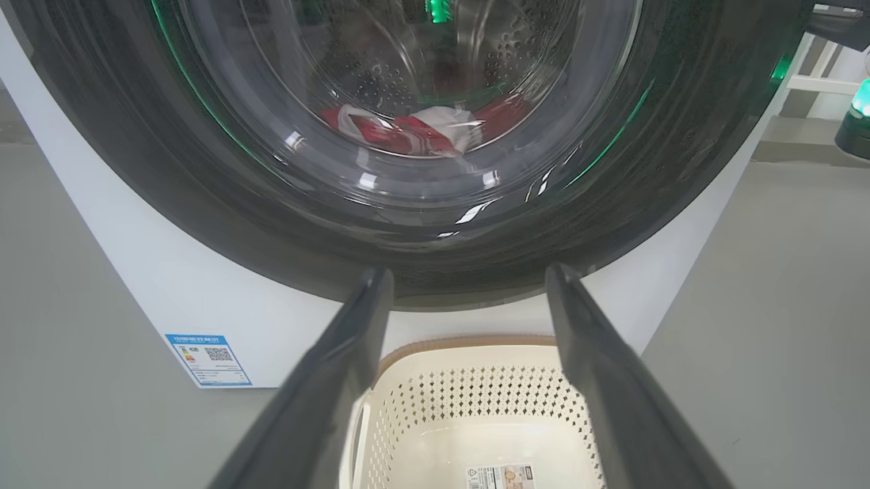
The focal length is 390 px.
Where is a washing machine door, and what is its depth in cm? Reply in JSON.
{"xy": [675, 136], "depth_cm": 28.5}
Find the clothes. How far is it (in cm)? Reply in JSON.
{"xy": [406, 131], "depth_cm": 38.9}
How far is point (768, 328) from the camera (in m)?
0.67
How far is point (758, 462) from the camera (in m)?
0.49
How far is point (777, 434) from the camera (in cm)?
52.0
